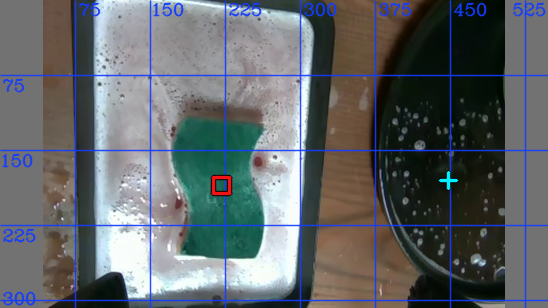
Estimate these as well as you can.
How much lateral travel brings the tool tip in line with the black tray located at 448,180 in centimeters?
right by 18.5

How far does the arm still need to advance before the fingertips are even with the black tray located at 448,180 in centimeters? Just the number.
24.7

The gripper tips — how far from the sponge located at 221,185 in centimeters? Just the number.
18.7

